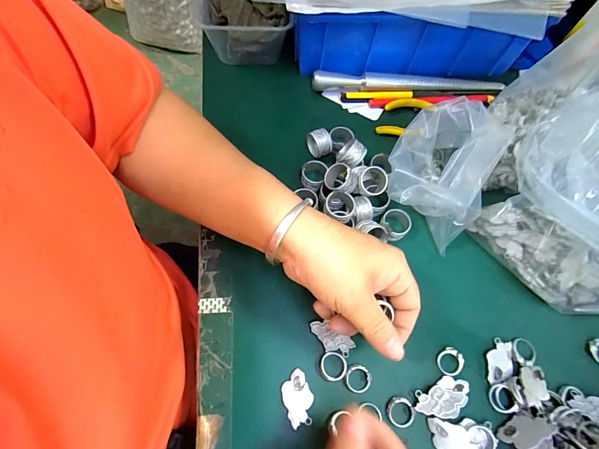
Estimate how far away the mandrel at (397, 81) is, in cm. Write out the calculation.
Opposite edges: (312, 82), (502, 83)
Physical size ≈ 22.9 cm
Size in pixels = √((502 - 312)² + (83 - 82)²) = 190 px
Focal length ≈ 320 px
Depth = focal length · physical size / size in pixels = 320 · 22.9 / 190 = 38.6 cm
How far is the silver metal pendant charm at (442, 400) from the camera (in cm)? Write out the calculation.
Opposite edges: (417, 397), (468, 397)
Physical size ≈ 4.1 cm
Size in pixels = 468 - 417 = 51 px
Depth = focal length · physical size / size in pixels = 320 · 4.1 / 51 = 25.7 cm
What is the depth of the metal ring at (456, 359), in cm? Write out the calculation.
Opposite edges: (450, 346), (450, 376)
Physical size ≈ 2.5 cm
Size in pixels = 376 - 346 = 30 px
Depth = focal length · physical size / size in pixels = 320 · 2.5 / 30 = 26.7 cm
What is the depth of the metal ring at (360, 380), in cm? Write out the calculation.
Opposite edges: (357, 364), (357, 393)
Physical size ≈ 2.4 cm
Size in pixels = 393 - 364 = 29 px
Depth = focal length · physical size / size in pixels = 320 · 2.4 / 29 = 26.5 cm
